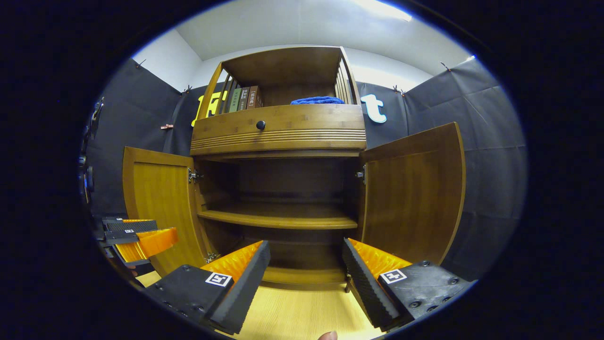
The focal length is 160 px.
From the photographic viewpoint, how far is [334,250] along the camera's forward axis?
2.184 feet

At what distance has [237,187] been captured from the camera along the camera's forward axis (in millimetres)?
747

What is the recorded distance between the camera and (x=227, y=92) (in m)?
0.646

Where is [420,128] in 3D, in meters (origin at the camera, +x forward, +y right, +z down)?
(0.869, 0.915, -0.404)

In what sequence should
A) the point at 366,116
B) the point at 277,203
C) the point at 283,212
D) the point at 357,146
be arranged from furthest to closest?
1. the point at 366,116
2. the point at 277,203
3. the point at 283,212
4. the point at 357,146

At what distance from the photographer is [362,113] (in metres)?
0.384

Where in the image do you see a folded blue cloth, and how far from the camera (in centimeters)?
(317, 100), 48.3 centimeters

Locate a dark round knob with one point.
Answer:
(261, 124)

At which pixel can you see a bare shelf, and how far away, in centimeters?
(278, 217), 46.9 centimeters

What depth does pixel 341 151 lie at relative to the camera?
388 mm

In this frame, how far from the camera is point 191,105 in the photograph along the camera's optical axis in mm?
846

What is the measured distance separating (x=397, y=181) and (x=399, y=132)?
1.074 m

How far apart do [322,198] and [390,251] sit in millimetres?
529

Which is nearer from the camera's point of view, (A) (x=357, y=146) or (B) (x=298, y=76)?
(A) (x=357, y=146)

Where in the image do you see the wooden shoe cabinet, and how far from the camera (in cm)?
(278, 130), 39.2 cm

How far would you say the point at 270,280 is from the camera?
426 millimetres

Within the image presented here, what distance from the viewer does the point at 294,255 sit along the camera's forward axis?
25.06 inches

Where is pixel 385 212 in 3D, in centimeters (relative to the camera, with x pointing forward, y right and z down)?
(25.7, 16.2, 8.6)

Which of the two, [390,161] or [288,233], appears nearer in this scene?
[390,161]

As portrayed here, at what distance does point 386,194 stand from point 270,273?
544mm

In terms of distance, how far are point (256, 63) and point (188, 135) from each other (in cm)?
75.2
